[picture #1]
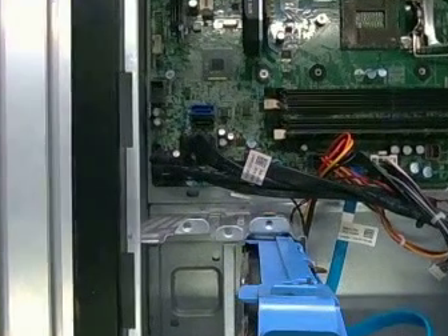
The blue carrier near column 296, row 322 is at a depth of eleven centimetres.
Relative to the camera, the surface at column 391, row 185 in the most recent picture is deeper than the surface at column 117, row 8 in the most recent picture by ten centimetres.
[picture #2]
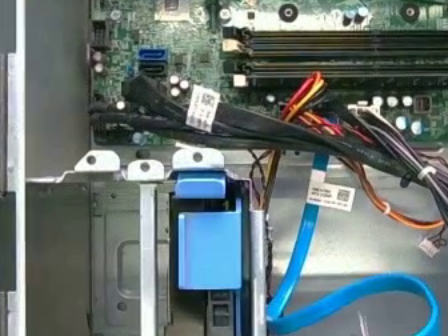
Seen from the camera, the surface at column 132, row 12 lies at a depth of thirty-two centimetres.
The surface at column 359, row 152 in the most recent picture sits twenty-six centimetres from the camera.
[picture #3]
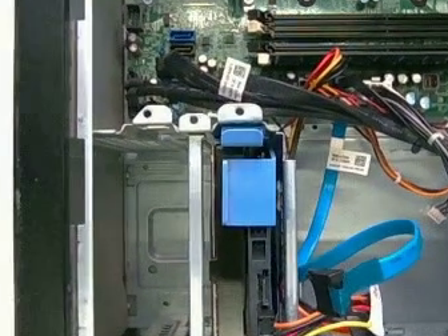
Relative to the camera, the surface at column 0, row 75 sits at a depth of thirty-eight centimetres.
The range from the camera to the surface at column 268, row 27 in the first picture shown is thirty-seven centimetres.
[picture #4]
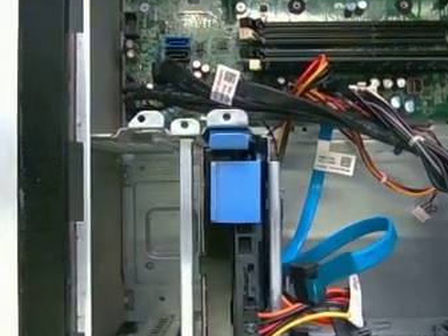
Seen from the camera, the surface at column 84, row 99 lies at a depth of twenty-two centimetres.
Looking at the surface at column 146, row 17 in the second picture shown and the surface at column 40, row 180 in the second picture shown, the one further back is the surface at column 146, row 17 in the second picture shown.
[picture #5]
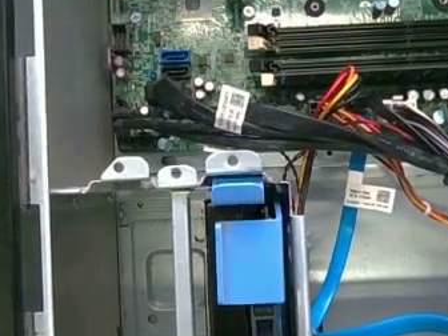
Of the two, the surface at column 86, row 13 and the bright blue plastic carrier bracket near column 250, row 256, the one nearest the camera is the bright blue plastic carrier bracket near column 250, row 256.
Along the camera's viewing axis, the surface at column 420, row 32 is twenty-nine centimetres out.
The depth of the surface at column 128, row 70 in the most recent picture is thirty-one centimetres.
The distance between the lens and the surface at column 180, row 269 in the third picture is thirty-six centimetres.
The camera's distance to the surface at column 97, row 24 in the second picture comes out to thirty-two centimetres.
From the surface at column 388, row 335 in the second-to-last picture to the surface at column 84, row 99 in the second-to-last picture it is twenty-seven centimetres.
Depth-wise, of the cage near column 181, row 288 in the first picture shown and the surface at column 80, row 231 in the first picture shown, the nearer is the surface at column 80, row 231 in the first picture shown.
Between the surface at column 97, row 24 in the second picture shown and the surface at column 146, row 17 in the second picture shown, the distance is three centimetres.
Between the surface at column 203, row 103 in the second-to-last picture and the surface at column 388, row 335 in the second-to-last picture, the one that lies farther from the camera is the surface at column 388, row 335 in the second-to-last picture.
